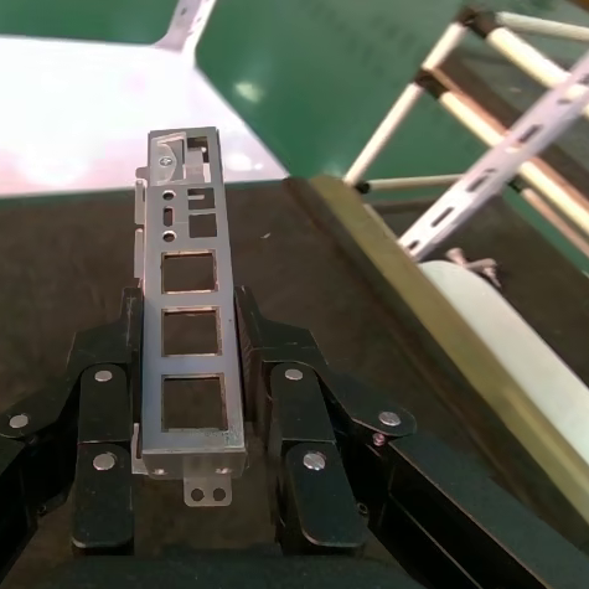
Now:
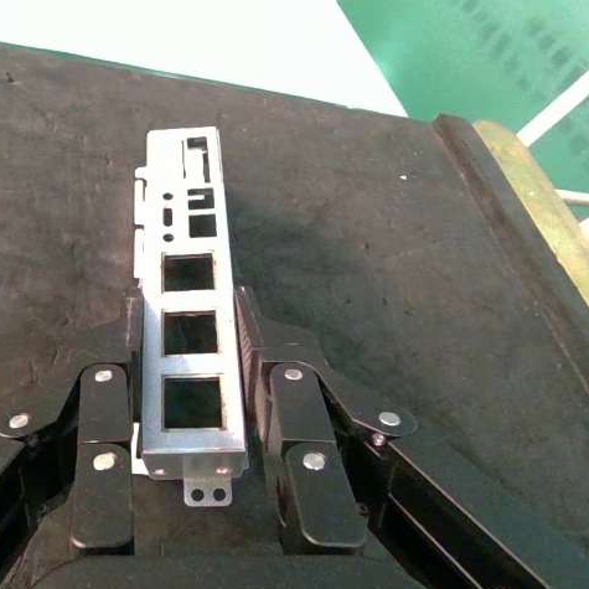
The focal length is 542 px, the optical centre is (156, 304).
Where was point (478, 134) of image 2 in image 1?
[314, 189]
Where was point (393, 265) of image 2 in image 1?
[269, 308]
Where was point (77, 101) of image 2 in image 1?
[17, 240]
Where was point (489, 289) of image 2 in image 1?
[339, 308]
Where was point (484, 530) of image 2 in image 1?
on the gripper
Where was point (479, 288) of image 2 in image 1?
[332, 309]
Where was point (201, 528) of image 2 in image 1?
[172, 529]
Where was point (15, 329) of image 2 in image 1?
hidden
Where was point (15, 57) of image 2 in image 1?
out of view
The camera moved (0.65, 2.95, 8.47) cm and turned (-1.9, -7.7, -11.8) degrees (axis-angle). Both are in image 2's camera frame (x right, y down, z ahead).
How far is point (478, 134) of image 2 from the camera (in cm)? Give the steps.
Match in image 1: (314, 189)
Lens distortion: small
Corrected for the turn = (314, 189) rotated by (1.9, 7.7, 11.8) degrees = (422, 208)
Parallax in y = 208 - 134 = 74 px
Pixels from centre = 208 - 304 = -96 px
Depth = (focal length × move down - pixels from centre × move ahead) / parallax = (542 × 2.95 - (-96) × 8.47) / 74 = (1598.9 - (-813.12)) / 74 = 2412.02 / 74 = 32.6 cm
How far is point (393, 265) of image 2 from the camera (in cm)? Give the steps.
Match in image 1: (269, 308)
Lens distortion: small
Corrected for the turn = (269, 308) rotated by (1.9, 7.7, 11.8) degrees = (346, 322)
Parallax in y = 322 - 265 = 57 px
Pixels from centre = 322 - 304 = 18 px
Depth = (focal length × move down - pixels from centre × move ahead) / parallax = (542 × 2.95 - 18 × 8.47) / 57 = (1598.9 - 152.46) / 57 = 1446.44 / 57 = 25.4 cm
